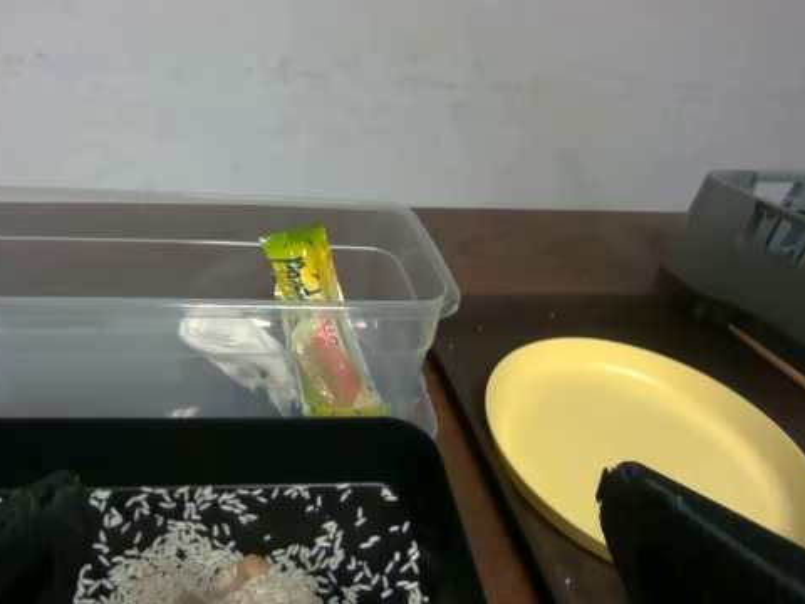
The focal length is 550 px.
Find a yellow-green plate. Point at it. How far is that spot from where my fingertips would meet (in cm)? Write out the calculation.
Where the fingertips would meet: pixel (336, 495), depth ≈ 9.5 cm
Yellow-green plate: pixel (596, 403), depth ≈ 36.4 cm
Forward = object depth - fingertip depth = 36.4 - 9.5 = 26.9 cm
Right of the fingertips ≈ 17.2 cm
Down from the fingertips ≈ 3.4 cm
Total distance = √(forward² + right² + down²) = √(26.9² + 17.2² + 3.4²) = 32.1 cm
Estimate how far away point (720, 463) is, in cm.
32.8
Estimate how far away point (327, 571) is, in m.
0.250
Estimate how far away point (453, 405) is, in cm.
35.8
